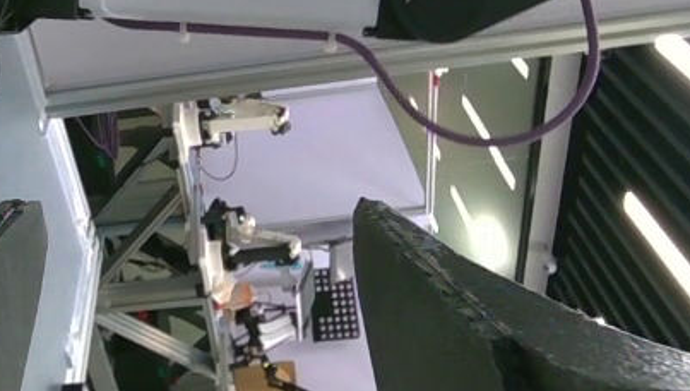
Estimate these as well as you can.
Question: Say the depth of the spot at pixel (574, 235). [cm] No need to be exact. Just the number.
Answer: 493

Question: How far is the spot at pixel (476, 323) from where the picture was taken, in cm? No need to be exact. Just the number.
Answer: 9

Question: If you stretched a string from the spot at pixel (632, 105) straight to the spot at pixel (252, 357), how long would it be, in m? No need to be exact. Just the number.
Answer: 2.35

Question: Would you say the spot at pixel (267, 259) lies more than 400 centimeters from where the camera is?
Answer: No

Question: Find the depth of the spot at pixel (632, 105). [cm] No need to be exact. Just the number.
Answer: 413

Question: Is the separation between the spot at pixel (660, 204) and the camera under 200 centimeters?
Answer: No

